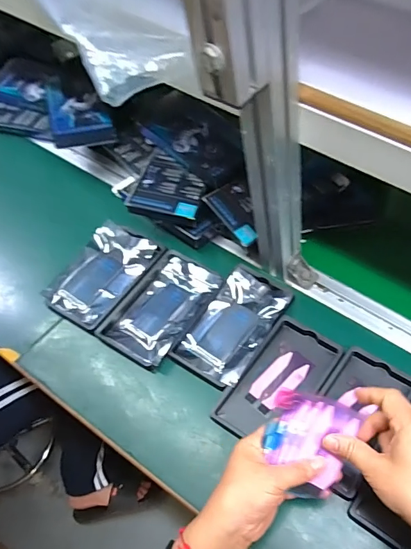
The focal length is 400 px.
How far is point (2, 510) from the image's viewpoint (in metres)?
1.06

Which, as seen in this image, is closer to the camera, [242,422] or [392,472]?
[392,472]

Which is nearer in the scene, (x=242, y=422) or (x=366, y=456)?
(x=366, y=456)

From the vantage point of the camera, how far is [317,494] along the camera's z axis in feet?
1.07

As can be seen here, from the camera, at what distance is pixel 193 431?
0.44 m

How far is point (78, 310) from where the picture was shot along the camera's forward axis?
57.6 centimetres

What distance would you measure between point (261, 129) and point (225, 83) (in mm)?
70

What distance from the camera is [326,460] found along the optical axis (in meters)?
0.33

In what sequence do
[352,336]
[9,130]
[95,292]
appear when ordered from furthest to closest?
[9,130], [95,292], [352,336]

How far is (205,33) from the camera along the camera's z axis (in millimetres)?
333

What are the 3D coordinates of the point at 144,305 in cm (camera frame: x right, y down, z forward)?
(-7.4, 5.5, 56.2)

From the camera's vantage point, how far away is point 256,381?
46.5 centimetres

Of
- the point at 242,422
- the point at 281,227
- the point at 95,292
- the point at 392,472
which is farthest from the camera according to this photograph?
the point at 95,292

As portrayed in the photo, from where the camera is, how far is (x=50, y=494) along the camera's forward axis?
1052 mm

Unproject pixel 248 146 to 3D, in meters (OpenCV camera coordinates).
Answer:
(0.049, -0.110, 0.437)

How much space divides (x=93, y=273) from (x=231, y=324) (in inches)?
8.35

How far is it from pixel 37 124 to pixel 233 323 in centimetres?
51.7

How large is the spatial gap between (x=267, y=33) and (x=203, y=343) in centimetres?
31.1

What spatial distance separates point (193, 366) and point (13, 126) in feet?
1.84

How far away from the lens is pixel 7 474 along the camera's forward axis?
120.4 cm

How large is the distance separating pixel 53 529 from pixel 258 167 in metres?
1.08

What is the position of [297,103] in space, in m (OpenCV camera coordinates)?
(0.089, -0.140, 0.410)

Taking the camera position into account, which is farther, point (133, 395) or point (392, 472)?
point (133, 395)
